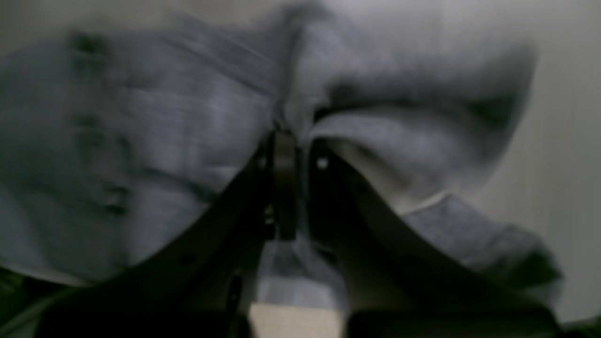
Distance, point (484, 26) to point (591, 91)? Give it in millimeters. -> roughly 90 millimeters
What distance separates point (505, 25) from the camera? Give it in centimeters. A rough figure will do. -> roughly 17 centimeters
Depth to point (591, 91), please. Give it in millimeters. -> roughly 172 millimeters
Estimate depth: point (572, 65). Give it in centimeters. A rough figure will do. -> roughly 17 centimeters
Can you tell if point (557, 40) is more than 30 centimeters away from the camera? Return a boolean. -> false
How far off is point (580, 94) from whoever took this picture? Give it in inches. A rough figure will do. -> roughly 7 inches
